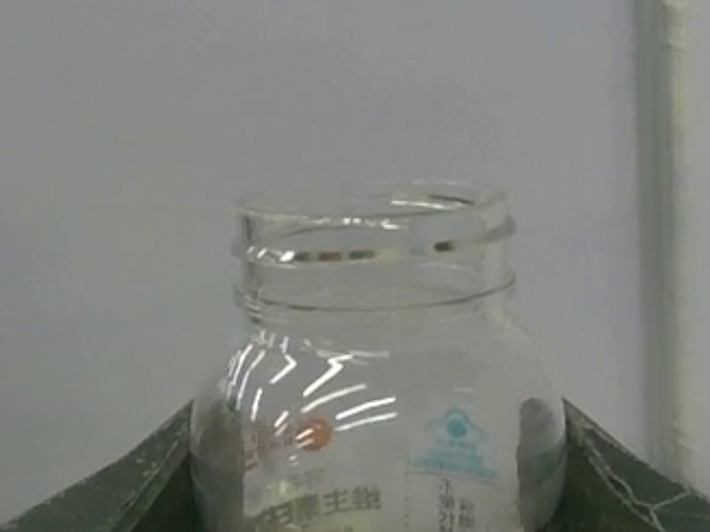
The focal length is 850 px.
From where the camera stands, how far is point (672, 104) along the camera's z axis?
78.8cm

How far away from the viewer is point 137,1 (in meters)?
0.63

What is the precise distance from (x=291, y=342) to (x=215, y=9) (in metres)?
0.59

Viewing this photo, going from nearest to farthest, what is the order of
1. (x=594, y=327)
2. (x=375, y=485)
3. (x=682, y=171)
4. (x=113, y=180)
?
(x=375, y=485)
(x=113, y=180)
(x=682, y=171)
(x=594, y=327)

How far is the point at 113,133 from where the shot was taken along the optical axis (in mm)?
661

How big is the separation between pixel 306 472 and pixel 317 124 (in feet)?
2.05

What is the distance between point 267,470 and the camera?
9.7 centimetres

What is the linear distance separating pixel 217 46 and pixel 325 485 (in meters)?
0.61

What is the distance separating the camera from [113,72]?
0.65m

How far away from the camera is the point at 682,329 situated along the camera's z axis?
34.52 inches

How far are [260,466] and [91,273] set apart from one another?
24.84 inches

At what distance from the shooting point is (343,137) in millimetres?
715

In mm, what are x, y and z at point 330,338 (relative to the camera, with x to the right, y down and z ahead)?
(-3, 8, 98)

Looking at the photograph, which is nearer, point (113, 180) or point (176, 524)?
point (176, 524)

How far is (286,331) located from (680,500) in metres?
0.05

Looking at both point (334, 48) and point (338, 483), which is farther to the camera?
point (334, 48)

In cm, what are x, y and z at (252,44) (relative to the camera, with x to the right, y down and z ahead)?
(-7.9, -17.1, 66.8)

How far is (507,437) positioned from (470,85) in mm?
662

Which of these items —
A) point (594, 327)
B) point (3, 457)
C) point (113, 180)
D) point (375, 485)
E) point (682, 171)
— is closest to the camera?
point (375, 485)

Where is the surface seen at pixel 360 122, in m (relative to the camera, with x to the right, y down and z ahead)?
(0.005, -0.120, 0.715)

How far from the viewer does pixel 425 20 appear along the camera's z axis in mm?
700

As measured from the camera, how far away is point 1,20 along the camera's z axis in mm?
612

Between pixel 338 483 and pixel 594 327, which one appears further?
pixel 594 327
